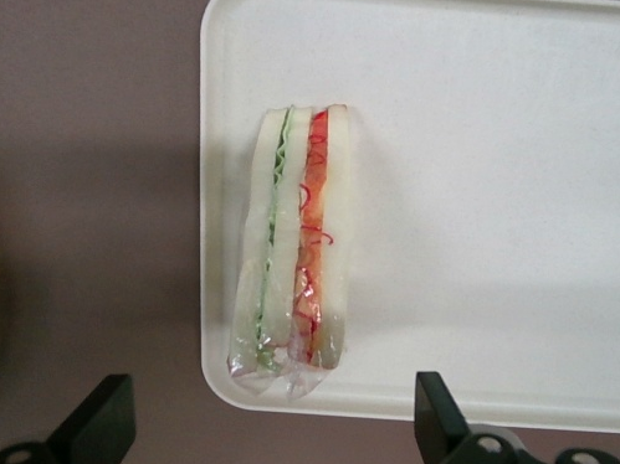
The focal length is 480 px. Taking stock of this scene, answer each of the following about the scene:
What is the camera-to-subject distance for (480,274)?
0.30m

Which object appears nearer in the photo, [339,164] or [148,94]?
[339,164]

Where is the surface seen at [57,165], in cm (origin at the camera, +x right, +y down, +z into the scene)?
(-15.4, -4.1, 30.2)

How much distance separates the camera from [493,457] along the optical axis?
100mm

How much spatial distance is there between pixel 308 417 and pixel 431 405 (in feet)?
0.76

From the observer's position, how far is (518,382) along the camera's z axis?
320 mm

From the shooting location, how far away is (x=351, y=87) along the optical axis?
0.27 metres

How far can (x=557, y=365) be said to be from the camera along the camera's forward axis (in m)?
0.32

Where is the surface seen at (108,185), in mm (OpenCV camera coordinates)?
(-124, -29, 303)

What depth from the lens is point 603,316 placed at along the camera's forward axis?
30.3 centimetres

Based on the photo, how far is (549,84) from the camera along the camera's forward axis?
0.27m

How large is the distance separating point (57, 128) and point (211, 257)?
0.12 meters

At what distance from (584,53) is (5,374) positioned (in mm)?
424

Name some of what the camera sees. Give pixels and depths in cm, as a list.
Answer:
- tray (533, 195): 28.4 cm
- sandwich (291, 243): 23.3 cm

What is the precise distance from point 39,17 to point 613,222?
35.9 centimetres

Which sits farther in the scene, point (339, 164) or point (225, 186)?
point (225, 186)

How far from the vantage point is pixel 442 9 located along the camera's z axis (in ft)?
0.85

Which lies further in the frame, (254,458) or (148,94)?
(254,458)
